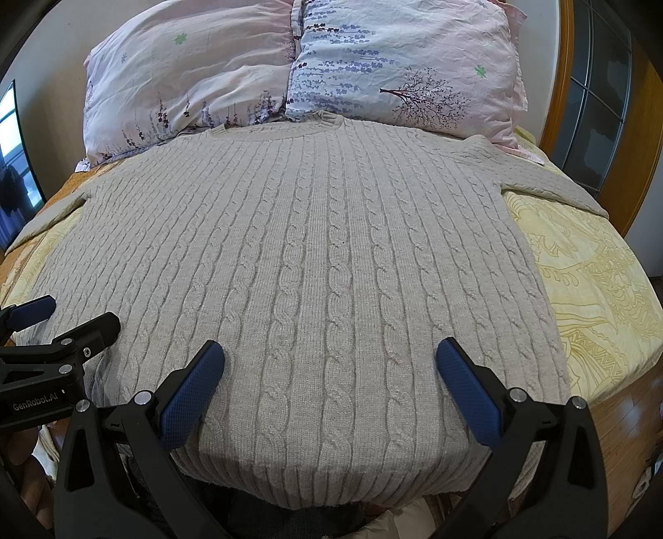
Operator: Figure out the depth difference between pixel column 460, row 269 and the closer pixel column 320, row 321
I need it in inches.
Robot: 1.2
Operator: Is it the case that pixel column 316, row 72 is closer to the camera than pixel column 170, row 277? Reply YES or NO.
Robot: NO.
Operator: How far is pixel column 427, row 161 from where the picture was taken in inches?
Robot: 10.3
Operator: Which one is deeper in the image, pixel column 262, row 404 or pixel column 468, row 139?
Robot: pixel column 468, row 139
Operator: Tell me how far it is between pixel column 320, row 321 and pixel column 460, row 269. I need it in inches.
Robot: 3.9
